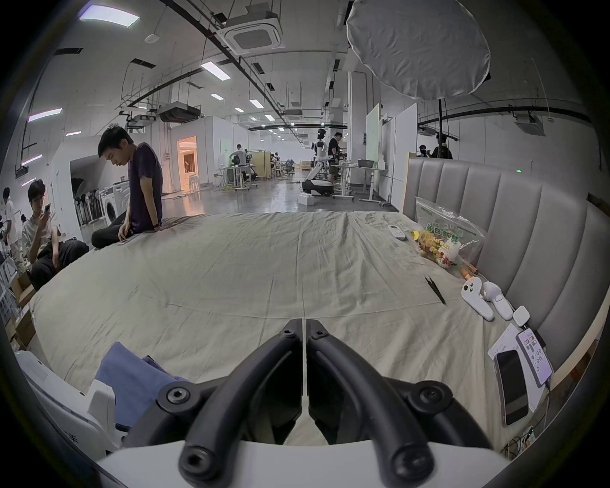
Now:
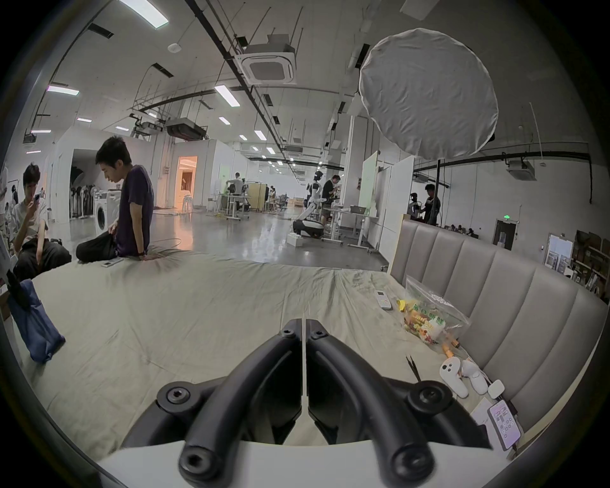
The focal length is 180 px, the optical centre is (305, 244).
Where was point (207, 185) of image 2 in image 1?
[211, 162]
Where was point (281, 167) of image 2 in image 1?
[283, 134]
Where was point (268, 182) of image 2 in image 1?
[272, 150]
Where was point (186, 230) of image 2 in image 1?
[197, 207]
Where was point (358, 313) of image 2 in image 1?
[373, 242]
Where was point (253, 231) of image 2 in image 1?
[263, 197]
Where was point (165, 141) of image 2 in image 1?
[160, 128]
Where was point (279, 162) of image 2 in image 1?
[280, 128]
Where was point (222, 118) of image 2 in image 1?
[214, 95]
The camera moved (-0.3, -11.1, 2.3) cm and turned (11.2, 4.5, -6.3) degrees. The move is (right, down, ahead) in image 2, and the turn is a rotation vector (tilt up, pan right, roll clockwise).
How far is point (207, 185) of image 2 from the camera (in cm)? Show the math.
In image 1: (211, 162)
Lens distortion: too large to triangulate
Depth: about 599.2 cm
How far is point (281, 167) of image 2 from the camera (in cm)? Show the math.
In image 1: (283, 134)
Lens distortion: too large to triangulate
Depth: about 662.3 cm
